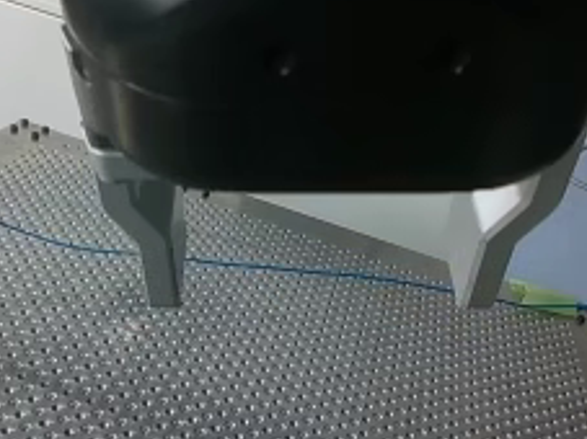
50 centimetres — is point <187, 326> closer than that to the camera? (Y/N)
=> N
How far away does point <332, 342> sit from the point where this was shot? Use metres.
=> 0.792 metres
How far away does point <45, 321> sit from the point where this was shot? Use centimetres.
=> 69.1 centimetres
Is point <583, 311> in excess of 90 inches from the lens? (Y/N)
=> N
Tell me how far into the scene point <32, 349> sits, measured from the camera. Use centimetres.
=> 65.3 centimetres
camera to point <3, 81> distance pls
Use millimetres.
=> 1557 millimetres
